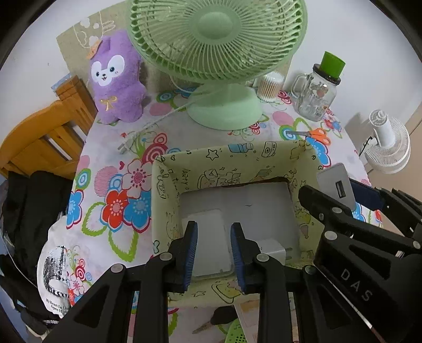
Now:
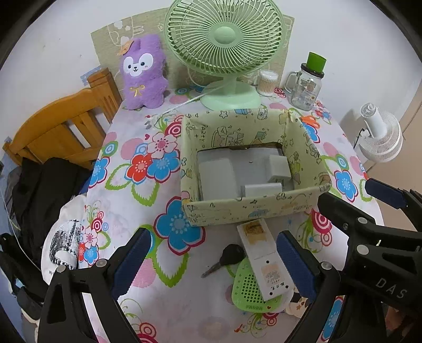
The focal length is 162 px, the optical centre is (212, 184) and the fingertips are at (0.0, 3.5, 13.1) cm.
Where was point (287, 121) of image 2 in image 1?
[300, 156]
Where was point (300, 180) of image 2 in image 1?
[308, 235]
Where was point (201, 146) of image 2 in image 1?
[184, 189]
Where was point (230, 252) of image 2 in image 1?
[221, 313]
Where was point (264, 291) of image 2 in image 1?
out of view
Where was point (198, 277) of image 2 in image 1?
[189, 333]
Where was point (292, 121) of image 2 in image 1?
[307, 156]
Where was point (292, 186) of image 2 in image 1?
[297, 236]
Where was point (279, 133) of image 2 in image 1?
[288, 168]
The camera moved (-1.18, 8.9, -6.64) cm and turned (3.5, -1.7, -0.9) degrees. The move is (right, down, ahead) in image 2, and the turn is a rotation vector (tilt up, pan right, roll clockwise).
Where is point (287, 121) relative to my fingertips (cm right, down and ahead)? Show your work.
In image 1: (300, 156)
Lens distortion: too large to triangulate
Estimated depth ≈ 25.6 cm
Right of the camera ≈ 13.4 cm
Down from the camera ≈ -11.4 cm
From the fingertips = (right, down, depth) - fingertips = (13.4, -11.4, 25.6) - (0.0, 3.5, 13.1) = (13.4, -14.9, 12.5) cm
Between the fingers? no
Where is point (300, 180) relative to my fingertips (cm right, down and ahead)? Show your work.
In image 1: (308, 235)
Lens distortion: too large to triangulate
Estimated depth ≈ 24.6 cm
Right of the camera ≈ 14.8 cm
Down from the camera ≈ -0.6 cm
From the fingertips = (right, down, depth) - fingertips = (14.8, -0.6, 24.6) - (0.0, 3.5, 13.1) = (14.8, -4.1, 11.5) cm
Between the fingers? no
